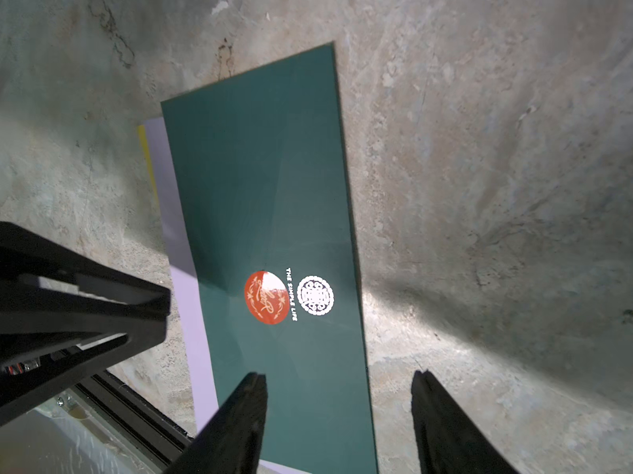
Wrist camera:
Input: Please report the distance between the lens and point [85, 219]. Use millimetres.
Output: 228 mm
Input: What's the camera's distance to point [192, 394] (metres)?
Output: 0.213 m
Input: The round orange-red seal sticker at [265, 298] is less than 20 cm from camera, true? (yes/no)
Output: yes
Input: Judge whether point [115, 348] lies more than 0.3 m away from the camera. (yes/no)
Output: no
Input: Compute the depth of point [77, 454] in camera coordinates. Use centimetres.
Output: 33.8 cm
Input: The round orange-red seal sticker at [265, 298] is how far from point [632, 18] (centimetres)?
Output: 18.3 cm
